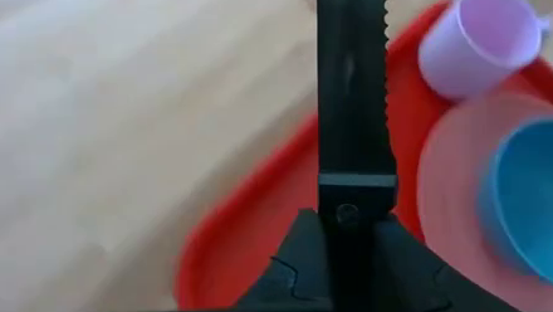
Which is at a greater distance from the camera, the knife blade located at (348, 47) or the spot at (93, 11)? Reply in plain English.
It's the spot at (93, 11).
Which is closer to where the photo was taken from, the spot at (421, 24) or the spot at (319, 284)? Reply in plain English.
I'd say the spot at (319, 284).
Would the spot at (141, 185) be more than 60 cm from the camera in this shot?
No
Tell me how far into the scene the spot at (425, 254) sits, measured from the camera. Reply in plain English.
I'd estimate 7.6 cm.
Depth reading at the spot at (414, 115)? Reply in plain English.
About 40.8 cm from the camera.
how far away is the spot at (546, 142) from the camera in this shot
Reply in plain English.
Somewhere near 36.5 cm.
